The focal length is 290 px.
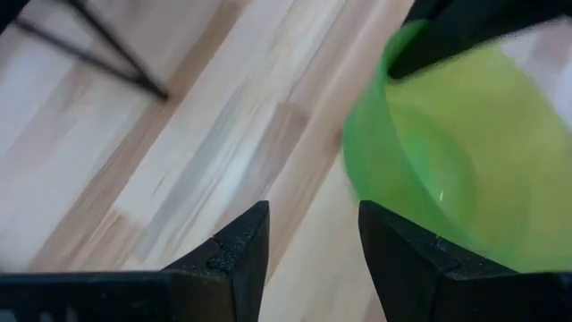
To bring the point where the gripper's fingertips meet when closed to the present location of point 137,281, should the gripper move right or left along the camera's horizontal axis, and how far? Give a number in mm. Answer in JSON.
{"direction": "left", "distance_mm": 29}

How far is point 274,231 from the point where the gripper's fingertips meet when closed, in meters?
0.197

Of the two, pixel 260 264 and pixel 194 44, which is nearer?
pixel 260 264

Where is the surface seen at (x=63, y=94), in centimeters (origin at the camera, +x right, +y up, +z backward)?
(-25.1, 7.8, -31.9)

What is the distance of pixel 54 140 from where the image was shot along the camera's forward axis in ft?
1.014

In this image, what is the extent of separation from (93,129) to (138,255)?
0.477 ft

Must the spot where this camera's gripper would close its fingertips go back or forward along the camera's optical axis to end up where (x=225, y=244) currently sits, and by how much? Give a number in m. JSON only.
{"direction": "back", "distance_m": 0.039}

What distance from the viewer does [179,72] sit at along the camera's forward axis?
328 mm

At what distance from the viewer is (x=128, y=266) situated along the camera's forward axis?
0.944 feet

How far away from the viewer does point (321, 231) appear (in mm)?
300

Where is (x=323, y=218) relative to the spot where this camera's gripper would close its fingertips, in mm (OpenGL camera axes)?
(26, -38, -193)

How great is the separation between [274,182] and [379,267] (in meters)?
0.224

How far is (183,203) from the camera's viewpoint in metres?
0.301

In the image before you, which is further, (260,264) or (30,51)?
(30,51)

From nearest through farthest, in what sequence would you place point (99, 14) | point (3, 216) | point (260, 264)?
point (260, 264) → point (3, 216) → point (99, 14)

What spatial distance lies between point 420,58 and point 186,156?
0.803 ft

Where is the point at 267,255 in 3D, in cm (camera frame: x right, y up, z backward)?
(-0.7, -3.1, -9.8)

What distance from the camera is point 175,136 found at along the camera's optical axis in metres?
0.314

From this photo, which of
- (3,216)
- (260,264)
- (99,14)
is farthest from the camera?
(99,14)

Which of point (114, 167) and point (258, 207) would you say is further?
point (114, 167)

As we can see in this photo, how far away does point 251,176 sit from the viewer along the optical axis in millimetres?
309

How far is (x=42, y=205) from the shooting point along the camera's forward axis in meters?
0.296

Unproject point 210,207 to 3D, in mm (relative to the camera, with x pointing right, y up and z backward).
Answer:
(-81, -45, -301)

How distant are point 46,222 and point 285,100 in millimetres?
279

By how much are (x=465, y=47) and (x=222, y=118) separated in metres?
0.241

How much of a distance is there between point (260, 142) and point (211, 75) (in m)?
0.097

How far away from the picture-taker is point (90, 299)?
3.6cm
